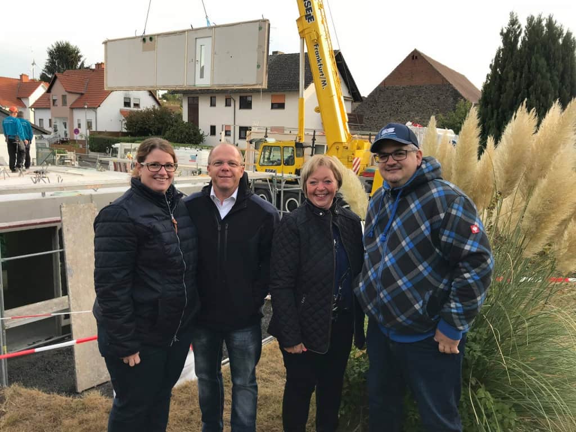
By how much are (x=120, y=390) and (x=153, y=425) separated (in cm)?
39

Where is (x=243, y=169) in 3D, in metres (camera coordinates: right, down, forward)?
(-0.25, -0.27, 2.46)

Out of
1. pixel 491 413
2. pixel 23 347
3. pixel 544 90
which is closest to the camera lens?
pixel 491 413

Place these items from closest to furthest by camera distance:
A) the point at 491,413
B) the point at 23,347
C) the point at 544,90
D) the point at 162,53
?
the point at 491,413 → the point at 23,347 → the point at 162,53 → the point at 544,90

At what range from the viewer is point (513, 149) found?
2.51 meters

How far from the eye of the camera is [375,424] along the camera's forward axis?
2299 mm

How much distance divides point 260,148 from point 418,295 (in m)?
12.3

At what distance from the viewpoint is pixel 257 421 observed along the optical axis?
2971mm

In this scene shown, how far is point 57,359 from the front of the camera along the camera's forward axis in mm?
4500

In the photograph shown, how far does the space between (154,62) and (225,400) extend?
9.82 m

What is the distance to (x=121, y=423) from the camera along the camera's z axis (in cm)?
218

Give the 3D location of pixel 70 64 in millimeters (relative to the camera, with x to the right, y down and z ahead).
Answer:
(-34551, -23940, 68188)

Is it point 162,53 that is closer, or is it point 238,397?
point 238,397

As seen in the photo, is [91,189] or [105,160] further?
[105,160]

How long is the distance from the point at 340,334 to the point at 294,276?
44cm

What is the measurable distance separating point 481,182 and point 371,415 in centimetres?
149

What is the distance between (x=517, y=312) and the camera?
2.43 m

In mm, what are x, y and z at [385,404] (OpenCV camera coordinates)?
(511, 989, 2254)

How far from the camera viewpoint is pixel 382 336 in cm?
217

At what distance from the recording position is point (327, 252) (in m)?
2.26

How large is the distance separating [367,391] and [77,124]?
46.5m

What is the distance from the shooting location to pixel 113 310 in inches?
77.7
